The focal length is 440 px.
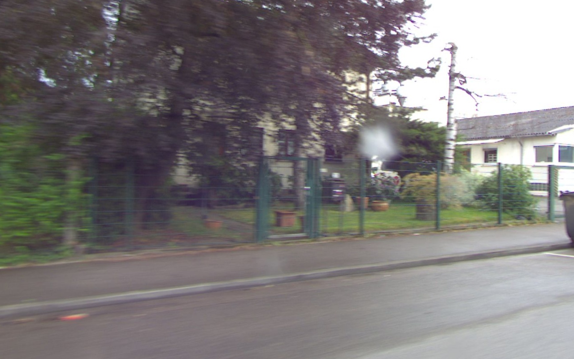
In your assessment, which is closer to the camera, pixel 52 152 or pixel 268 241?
pixel 52 152

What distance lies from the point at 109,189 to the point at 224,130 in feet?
7.68

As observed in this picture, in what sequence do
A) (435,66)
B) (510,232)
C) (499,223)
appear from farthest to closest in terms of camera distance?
(435,66) > (499,223) > (510,232)

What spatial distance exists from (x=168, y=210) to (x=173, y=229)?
2.59 ft

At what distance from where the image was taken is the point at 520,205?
1401 centimetres

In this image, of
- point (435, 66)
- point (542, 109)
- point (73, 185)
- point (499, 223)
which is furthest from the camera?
point (542, 109)

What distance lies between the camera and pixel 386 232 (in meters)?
10.4

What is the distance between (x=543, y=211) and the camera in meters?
13.8

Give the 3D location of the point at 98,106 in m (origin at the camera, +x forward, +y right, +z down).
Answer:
(6.10, -2.62, -0.98)

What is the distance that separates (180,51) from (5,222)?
377cm

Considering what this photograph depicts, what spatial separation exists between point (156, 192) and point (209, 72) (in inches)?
130

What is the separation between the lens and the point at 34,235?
748 cm

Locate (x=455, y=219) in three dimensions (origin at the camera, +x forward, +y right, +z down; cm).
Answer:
(1214, 464, 105)

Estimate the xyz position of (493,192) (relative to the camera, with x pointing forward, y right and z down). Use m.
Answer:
(14.56, 6.82, 0.40)

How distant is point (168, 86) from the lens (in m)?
6.80

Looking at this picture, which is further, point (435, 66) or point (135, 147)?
point (435, 66)

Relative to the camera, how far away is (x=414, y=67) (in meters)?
14.4

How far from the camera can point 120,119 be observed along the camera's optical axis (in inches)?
274

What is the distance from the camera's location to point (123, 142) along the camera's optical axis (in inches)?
300

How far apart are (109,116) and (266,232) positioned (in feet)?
12.0

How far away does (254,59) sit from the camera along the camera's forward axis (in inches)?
281

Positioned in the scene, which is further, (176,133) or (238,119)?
(238,119)

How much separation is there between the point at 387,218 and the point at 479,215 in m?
3.14
